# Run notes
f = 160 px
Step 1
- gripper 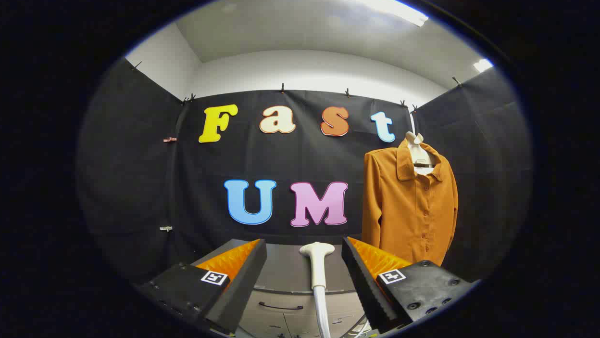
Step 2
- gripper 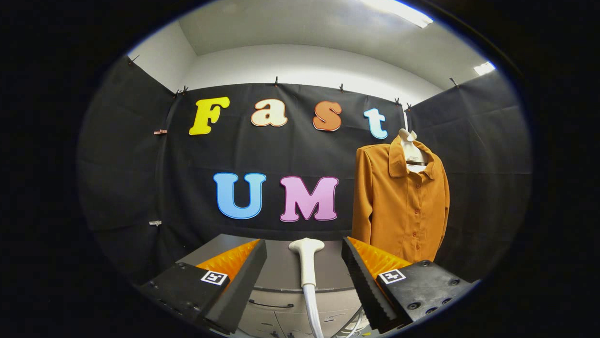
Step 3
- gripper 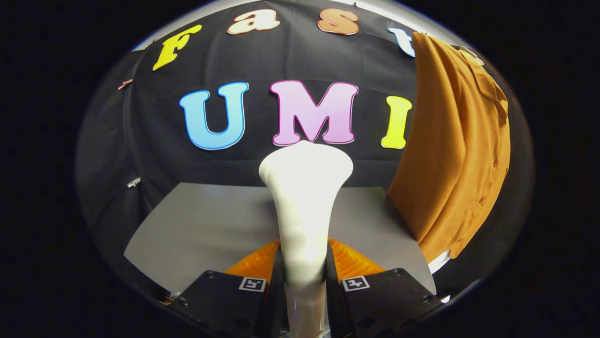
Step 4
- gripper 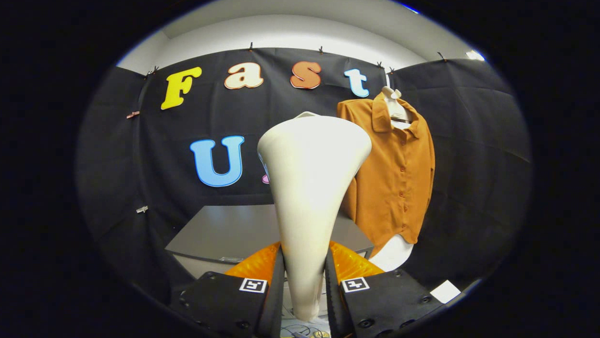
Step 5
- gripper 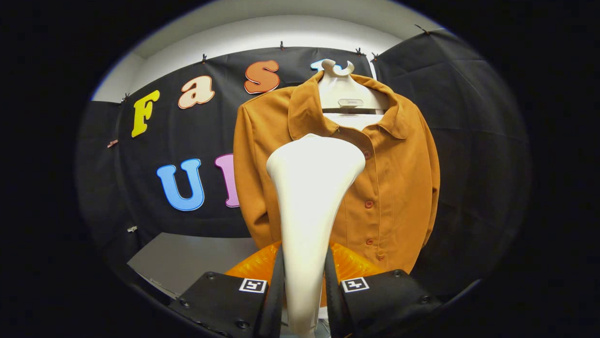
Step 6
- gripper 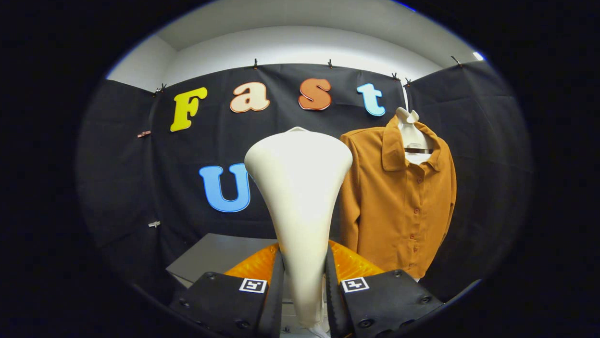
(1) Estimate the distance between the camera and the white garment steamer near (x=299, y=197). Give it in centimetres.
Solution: 10.7 cm
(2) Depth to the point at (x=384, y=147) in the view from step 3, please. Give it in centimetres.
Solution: 72.8 cm
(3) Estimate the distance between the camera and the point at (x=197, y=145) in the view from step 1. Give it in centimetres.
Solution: 91.5 cm
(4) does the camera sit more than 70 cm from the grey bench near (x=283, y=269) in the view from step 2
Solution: No
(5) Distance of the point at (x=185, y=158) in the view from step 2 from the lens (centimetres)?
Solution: 83.9 cm
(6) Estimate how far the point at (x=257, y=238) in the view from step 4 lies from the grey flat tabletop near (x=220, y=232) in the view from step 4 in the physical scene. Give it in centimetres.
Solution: 11.8 cm
